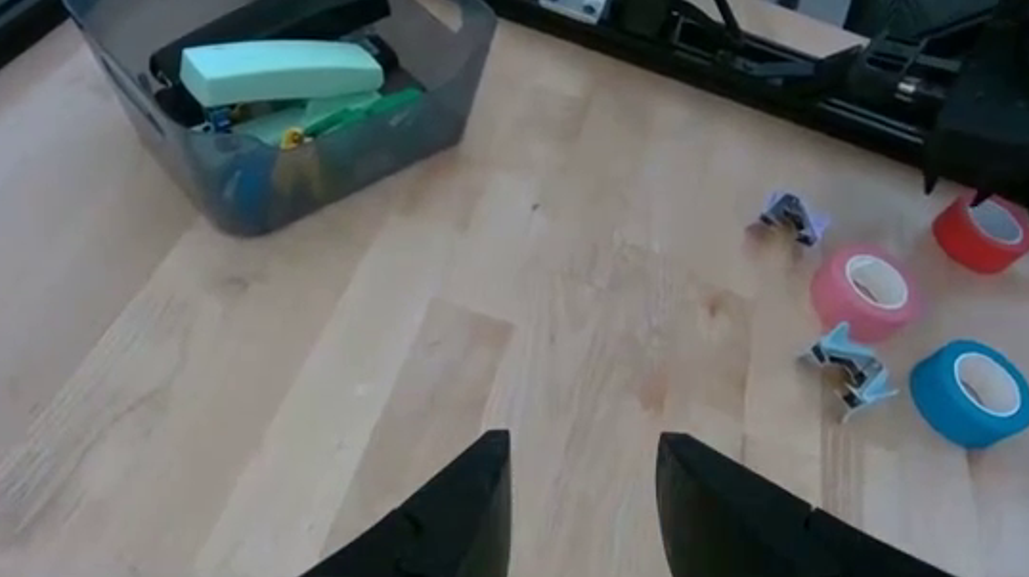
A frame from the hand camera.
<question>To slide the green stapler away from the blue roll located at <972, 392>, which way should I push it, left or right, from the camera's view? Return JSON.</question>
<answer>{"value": "left"}</answer>
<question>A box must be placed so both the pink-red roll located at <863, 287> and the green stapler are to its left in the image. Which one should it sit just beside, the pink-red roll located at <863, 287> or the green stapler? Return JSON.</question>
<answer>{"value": "the pink-red roll"}</answer>
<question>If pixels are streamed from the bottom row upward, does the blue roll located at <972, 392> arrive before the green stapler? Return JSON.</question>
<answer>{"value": "yes"}</answer>
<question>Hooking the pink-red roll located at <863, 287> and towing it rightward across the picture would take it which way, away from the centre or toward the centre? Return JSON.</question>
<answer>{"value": "away from the centre"}</answer>
